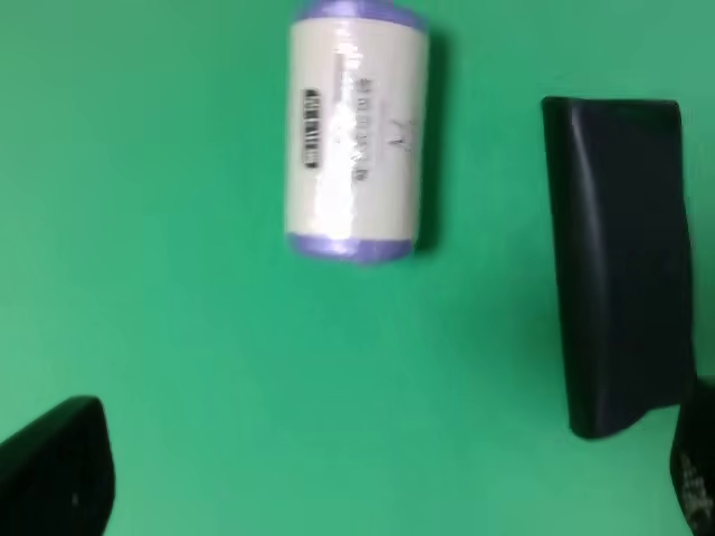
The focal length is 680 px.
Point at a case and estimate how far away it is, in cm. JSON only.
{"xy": [619, 256], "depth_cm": 30.9}
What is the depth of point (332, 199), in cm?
28.9
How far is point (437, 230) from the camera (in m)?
0.349
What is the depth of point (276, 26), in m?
0.333
